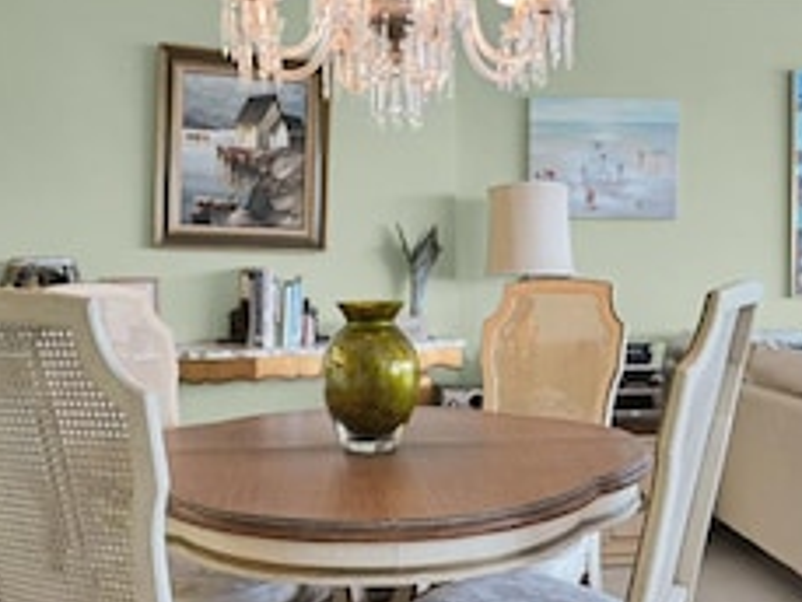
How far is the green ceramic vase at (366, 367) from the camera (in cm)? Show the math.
Endpoints: (372, 299), (372, 453)
Physical size ≈ 30.8 cm
Size in the image = 453 − 299 = 154 px
Focal length ≈ 920 px
Distance = focal length × physical size / size in the image = 920 × 30.8 / 154 = 184.0 cm
